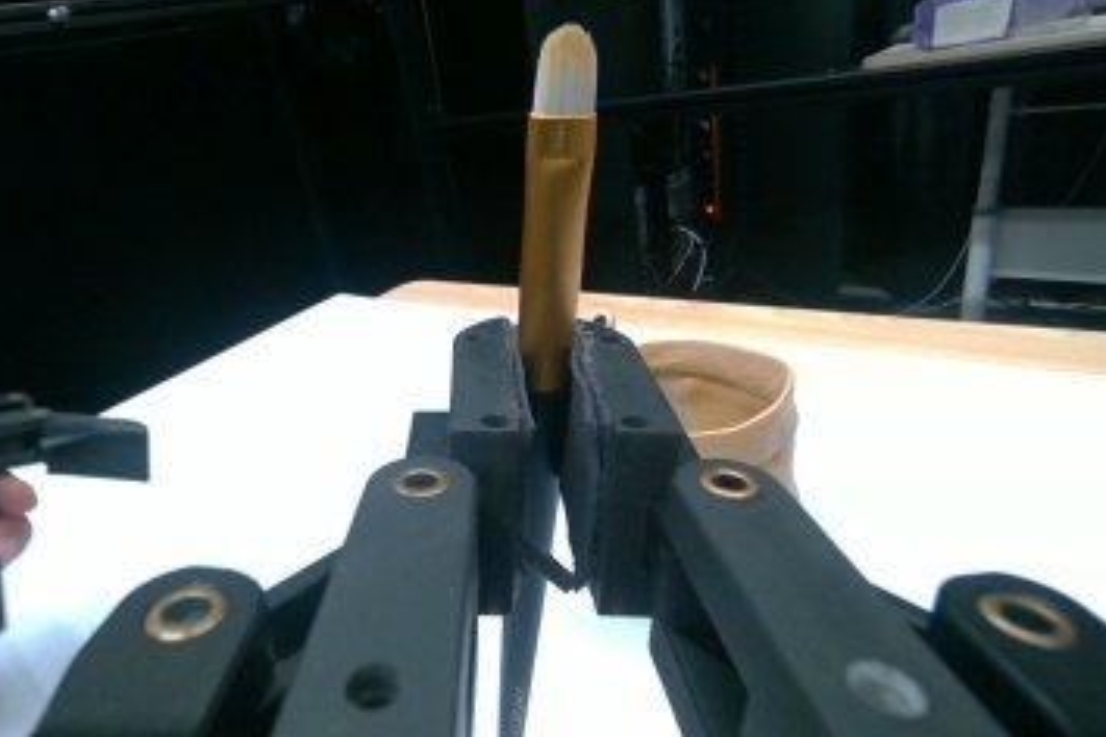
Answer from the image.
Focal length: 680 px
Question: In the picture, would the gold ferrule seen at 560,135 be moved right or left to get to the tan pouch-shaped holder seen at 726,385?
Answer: right

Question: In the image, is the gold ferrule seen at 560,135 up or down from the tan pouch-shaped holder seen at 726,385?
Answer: up

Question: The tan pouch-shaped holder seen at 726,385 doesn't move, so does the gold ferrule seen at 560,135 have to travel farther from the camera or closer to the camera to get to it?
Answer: farther

